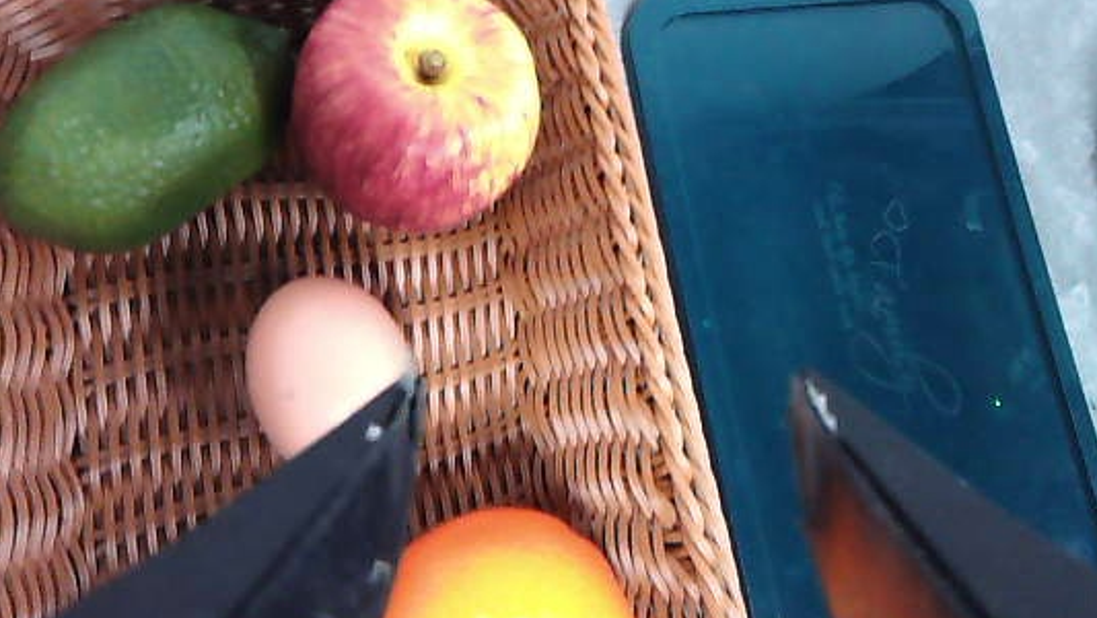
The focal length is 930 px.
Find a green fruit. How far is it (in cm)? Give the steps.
Location: (163, 112)
Opposite edges: (89, 41), (203, 207)
Span in the image = sqrt((203 - 89)^2 + (207 - 41)^2) = 201 px
Actual span ≈ 5.2 cm
Distance from the camera = focal length * actual span / span in the image = 930 * 5.2 / 201 = 24.1 cm
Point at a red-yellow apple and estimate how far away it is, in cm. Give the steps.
Location: (414, 87)
Opposite edges: (297, 80), (535, 127)
Span in the image = sqrt((535 - 297)^2 + (127 - 80)^2) = 243 px
Actual span ≈ 6.5 cm
Distance from the camera = focal length * actual span / span in the image = 930 * 6.5 / 243 = 24.9 cm
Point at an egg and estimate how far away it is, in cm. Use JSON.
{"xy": [328, 349], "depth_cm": 25.5}
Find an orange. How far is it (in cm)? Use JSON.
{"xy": [501, 592], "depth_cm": 23.8}
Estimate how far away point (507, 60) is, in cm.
26.4
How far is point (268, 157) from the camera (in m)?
0.277
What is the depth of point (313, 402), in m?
0.250
